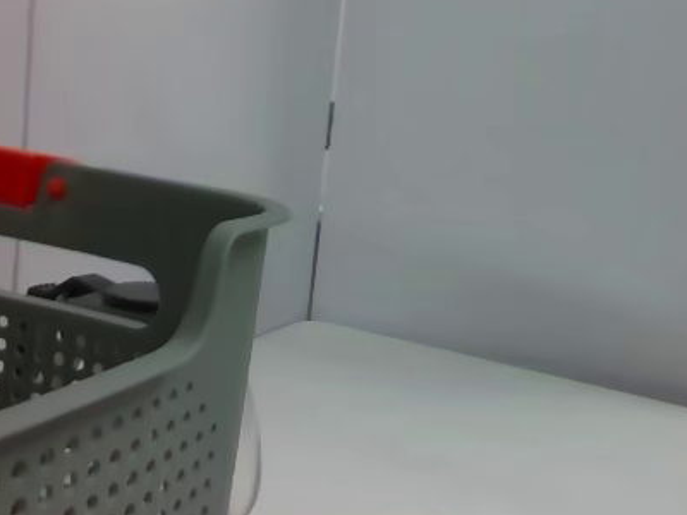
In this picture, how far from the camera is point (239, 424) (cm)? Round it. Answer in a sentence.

The camera's distance to point (239, 424) comes out to 39 cm.

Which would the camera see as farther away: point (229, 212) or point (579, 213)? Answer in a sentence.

Comparing point (229, 212) with point (579, 213), the object at greater depth is point (579, 213).

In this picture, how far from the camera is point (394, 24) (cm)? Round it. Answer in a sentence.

The camera's distance to point (394, 24) comes out to 94 cm.

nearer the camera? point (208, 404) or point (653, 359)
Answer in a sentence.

Between point (653, 359) and point (208, 404), the nearer to the camera turns out to be point (208, 404).

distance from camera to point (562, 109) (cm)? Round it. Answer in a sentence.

Looking through the camera, point (562, 109) is about 89 cm away.

